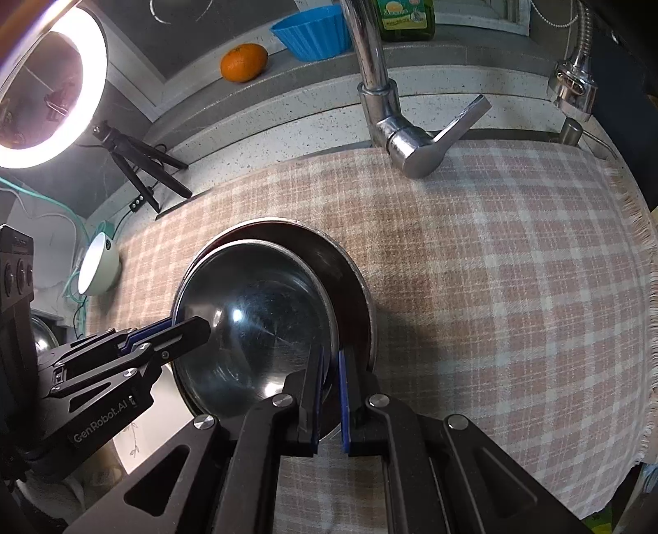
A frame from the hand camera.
Input: Is the point at (467,162) or is the point at (430,130) the farther one from the camera? Answer in JSON.
Output: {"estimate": "point at (430,130)"}
Input: What's the camera's distance to the point at (367,86)? (in mm) Answer in JSON.
Output: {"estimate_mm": 167}
Input: Find which of the point at (422,180) and the point at (277,179) lies farther from the camera. Answer in JSON.
Output: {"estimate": "point at (277,179)"}
Input: Quick check: how far is the point at (367,86) from the point at (467,162)? (in mm) Answer in JSON.
Output: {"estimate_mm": 120}
Input: From the camera's viewpoint, is the point at (231,194) closer in than the point at (151,332)? Answer in JSON.
Output: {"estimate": false}
